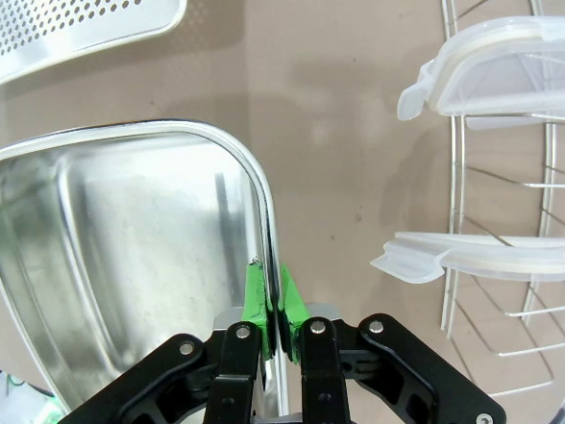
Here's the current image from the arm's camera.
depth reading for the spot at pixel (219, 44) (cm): 26.1
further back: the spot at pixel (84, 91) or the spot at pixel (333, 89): spot at pixel (84, 91)
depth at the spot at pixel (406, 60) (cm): 23.5
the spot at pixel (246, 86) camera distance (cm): 26.3
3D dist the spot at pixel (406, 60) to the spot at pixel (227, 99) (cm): 14.4
